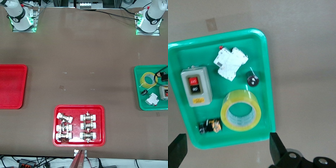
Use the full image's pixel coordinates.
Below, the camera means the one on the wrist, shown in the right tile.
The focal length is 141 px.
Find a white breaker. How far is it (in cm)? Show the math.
Position in the image: (230, 62)
Endpoints: (219, 74), (238, 49)
Span in pixels = sqrt((238 - 219)**2 + (74 - 49)**2) = 31 px
Actual span ~ 7.9 cm
Distance = focal length * actual span / span in pixels = 141 * 7.9 / 31 = 35.9 cm
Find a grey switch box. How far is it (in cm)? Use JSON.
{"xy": [196, 86], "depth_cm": 34.7}
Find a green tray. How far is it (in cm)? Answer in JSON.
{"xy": [173, 88], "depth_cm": 37.0}
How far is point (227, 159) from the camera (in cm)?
49.8
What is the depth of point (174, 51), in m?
0.36
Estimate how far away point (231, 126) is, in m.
0.40
